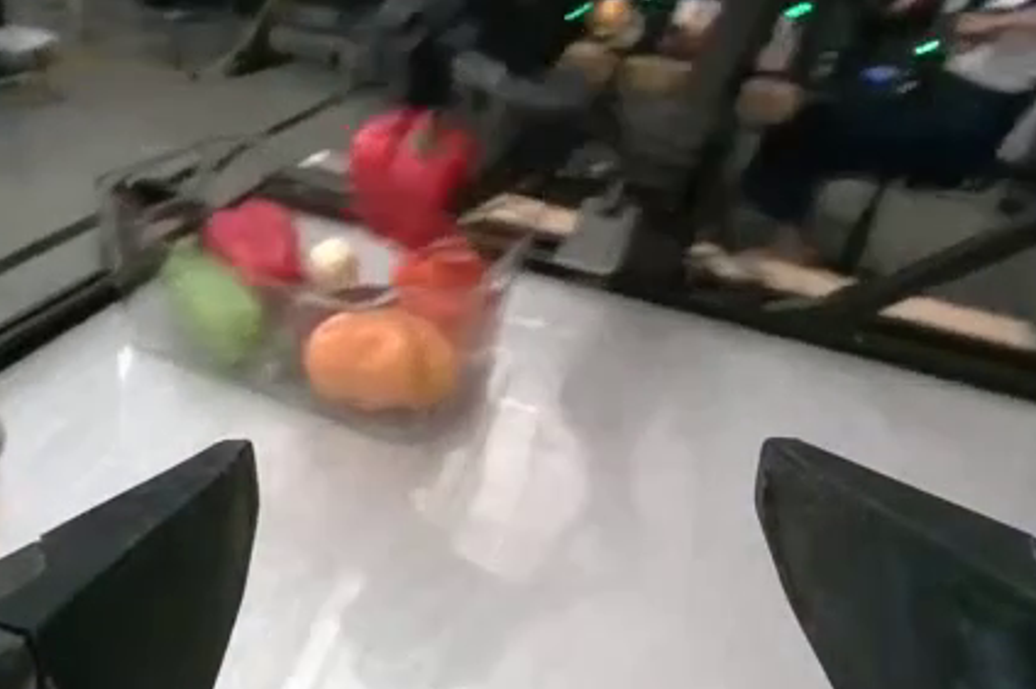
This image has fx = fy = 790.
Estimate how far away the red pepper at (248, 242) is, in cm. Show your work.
Real size ≈ 6.3 cm
Edges: (206, 245), (296, 239)
Apparent size = √((296 − 206)² + (245 − 239)²) = 90 px
Depth = focal length × real size ÷ apparent size = 790 × 6.3 ÷ 90 = 55.3 cm
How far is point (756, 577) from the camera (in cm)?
41.9
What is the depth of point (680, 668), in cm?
36.1
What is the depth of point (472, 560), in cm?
40.2
